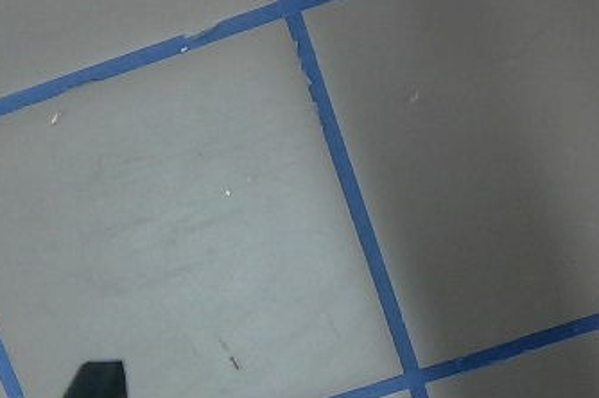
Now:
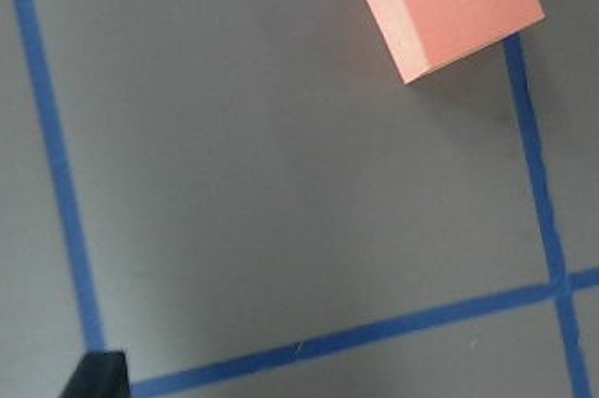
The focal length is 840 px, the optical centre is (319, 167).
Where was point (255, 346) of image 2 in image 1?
out of view
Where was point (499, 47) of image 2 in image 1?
out of view
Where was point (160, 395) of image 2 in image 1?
[333, 2]
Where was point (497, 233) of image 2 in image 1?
out of view
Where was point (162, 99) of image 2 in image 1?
out of view
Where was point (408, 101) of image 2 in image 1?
out of view
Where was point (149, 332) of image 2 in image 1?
out of view
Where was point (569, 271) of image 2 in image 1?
out of view
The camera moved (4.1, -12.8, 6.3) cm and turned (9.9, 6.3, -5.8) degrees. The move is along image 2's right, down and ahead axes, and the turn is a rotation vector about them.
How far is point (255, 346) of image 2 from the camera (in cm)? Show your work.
Match in image 1: out of view, so can't triangulate
Estimated depth ≈ 42.9 cm
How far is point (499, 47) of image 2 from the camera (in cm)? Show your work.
Match in image 1: out of view, so can't triangulate
Estimated depth ≈ 44.0 cm
